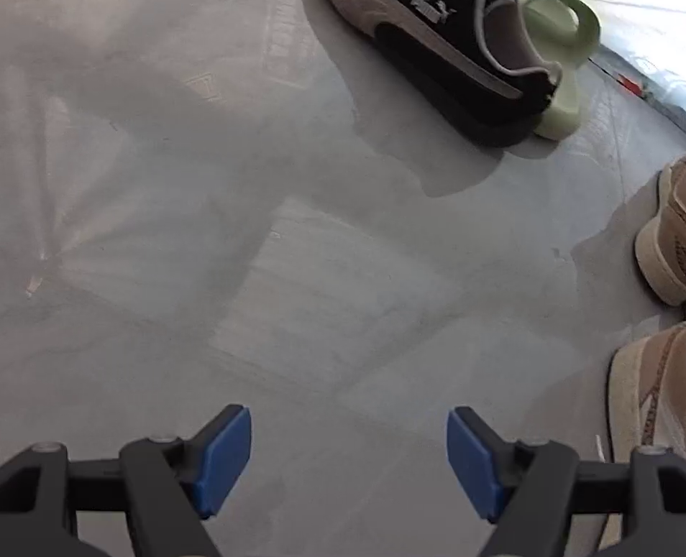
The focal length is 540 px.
Q1. How far from the camera would you say the spot at [298, 508] is (centimetres)? A rough figure will do.
A1. 23 centimetres

Q2. So how far away from us is the spot at [385, 350] in this picture (centimetres)? A rough figure will do.
A2. 28 centimetres

Q3. I'd like the distance from the camera to the spot at [238, 128]. I need it in centimetres. A rough figure will do.
A3. 31 centimetres

Q4. depth from camera for the spot at [421, 177]
I need it in centimetres. A rough figure will do.
A4. 35 centimetres

Q5. At what distance from the camera does the spot at [138, 256] appear (centimetres)? A rough figure will do.
A5. 25 centimetres

Q6. I'd like to know the distance between the spot at [238, 128] and the spot at [421, 177]. I need it in centimetres. A rough figure will do.
A6. 12 centimetres

